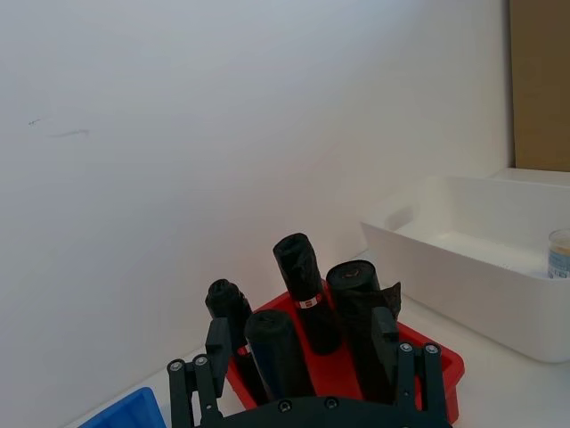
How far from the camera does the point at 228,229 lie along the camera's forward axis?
53.0 cm

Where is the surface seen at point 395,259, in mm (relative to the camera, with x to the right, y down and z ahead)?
(152, 71, 488)

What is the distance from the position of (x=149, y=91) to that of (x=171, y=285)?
0.874 ft

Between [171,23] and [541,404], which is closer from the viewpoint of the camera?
[541,404]

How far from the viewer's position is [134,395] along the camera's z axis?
15.00 inches

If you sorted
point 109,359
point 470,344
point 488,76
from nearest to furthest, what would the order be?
point 470,344, point 109,359, point 488,76

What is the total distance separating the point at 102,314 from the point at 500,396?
47.4cm

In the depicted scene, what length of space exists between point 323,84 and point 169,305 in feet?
1.361

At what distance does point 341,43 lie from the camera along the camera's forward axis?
0.568m

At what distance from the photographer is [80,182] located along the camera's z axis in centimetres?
42.6

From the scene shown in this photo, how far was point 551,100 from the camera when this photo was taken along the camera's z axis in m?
0.720

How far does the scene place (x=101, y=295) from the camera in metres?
0.458

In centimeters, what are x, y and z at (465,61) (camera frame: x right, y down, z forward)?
(36.8, -30.4, 71.6)

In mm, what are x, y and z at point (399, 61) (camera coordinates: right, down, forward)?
(205, -266, 633)

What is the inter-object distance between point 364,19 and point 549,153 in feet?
1.681

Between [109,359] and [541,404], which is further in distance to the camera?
[109,359]

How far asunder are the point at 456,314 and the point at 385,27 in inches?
18.87

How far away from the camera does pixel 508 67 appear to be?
2.586 feet

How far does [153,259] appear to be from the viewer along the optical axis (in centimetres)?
48.3

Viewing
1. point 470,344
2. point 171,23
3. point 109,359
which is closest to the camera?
point 470,344

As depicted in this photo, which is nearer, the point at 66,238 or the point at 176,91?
the point at 66,238

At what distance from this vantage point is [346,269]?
327 mm

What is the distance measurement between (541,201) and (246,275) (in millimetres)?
434
